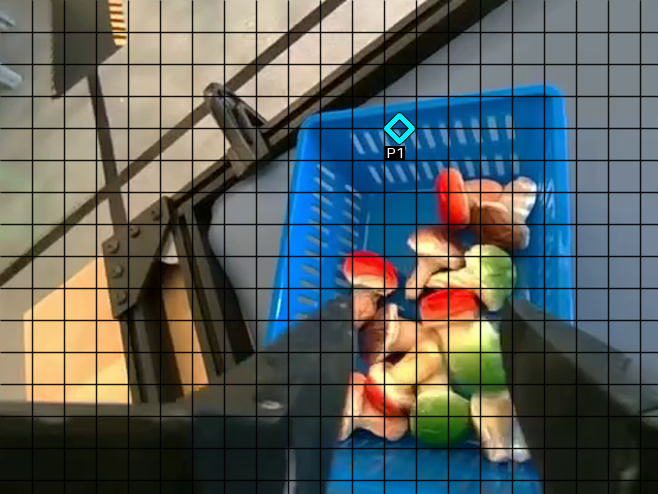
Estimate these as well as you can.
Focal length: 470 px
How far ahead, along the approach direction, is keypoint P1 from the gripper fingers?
Approx. 109mm
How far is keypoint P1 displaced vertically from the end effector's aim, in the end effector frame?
Up: 33mm
